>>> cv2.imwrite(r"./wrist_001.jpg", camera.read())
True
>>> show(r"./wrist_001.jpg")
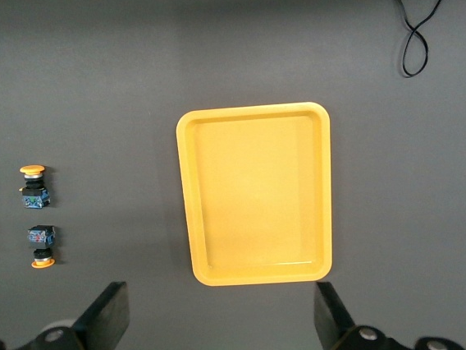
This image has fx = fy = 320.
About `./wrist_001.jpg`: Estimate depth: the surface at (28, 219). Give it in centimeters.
It's 63.9 cm away.
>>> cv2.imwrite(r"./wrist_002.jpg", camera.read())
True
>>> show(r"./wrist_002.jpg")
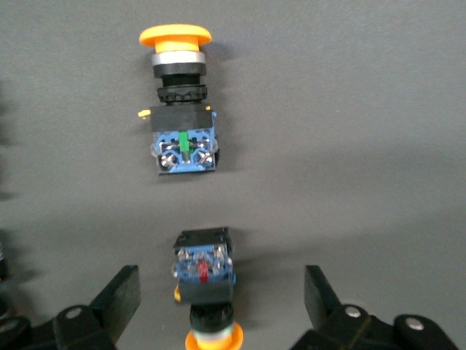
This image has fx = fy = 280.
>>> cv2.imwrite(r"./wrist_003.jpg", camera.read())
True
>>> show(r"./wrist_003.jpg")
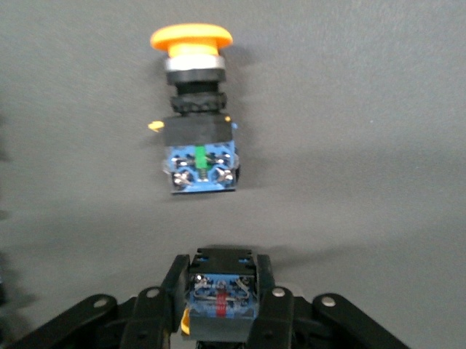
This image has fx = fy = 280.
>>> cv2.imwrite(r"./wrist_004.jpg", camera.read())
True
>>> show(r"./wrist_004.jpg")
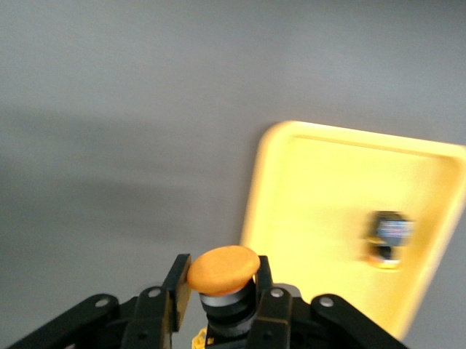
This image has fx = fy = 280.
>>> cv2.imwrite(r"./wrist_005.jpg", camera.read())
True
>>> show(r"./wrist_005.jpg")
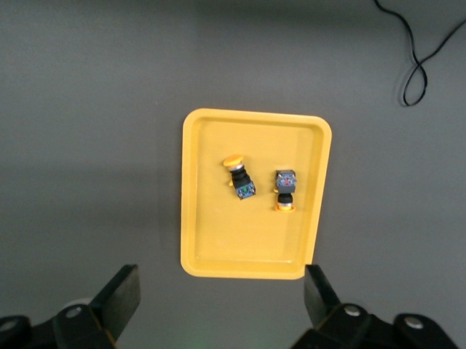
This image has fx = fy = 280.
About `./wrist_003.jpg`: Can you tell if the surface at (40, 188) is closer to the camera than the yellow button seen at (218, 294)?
No
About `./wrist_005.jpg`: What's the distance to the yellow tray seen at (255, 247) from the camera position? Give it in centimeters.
59.2 cm.
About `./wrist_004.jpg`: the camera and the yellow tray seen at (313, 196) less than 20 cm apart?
No
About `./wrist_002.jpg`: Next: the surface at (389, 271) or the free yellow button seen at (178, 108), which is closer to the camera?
The free yellow button seen at (178, 108) is closer.
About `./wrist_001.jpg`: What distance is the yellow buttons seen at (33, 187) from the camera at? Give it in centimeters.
59.8 cm, roughly.
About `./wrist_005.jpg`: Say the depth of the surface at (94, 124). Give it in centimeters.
Depth: 51.4 cm.
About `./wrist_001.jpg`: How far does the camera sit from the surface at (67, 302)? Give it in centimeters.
I'd estimate 67.1 cm.
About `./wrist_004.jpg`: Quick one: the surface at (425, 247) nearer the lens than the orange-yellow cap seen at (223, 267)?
No
